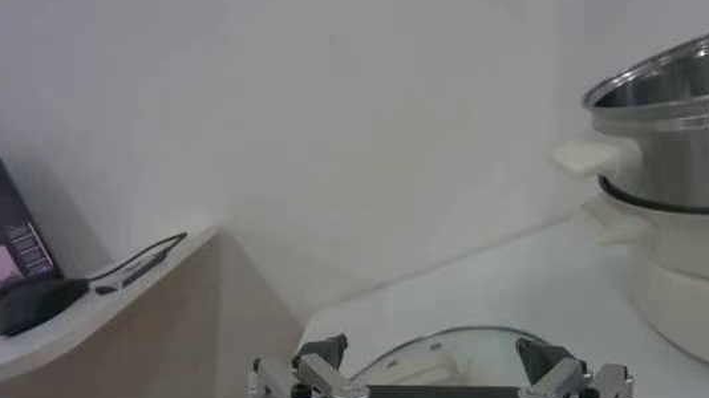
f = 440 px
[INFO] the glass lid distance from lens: 468 millimeters
